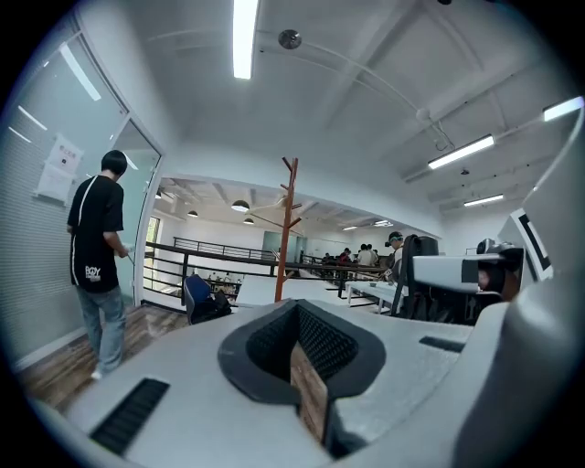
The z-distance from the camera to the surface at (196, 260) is 18.7 feet.
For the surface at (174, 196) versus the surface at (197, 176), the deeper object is the surface at (174, 196).
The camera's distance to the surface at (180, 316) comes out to 5.0 feet.
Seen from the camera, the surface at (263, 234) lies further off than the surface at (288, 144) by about 16.4 feet.
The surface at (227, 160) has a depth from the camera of 6.7 feet.
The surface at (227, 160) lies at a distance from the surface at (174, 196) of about 13.0 feet.
